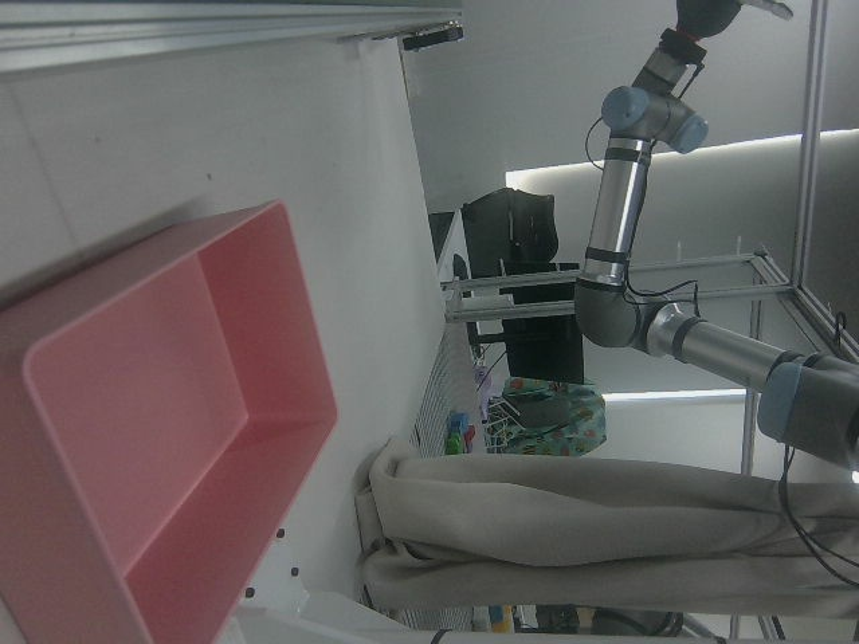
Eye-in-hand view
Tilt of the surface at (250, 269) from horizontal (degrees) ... 89
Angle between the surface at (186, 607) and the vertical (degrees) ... 1
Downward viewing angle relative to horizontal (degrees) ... 13
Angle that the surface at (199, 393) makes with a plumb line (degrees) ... 90
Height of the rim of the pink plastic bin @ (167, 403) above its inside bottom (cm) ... 9.9
